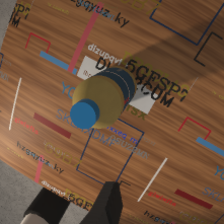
which farther the spot at pixel x=88, y=195 vs the bottle located at x=103, y=97: The spot at pixel x=88, y=195
estimated depth of the spot at pixel x=206, y=136: 13.9 in
the spot at pixel x=98, y=68 z-depth: 14.4 in
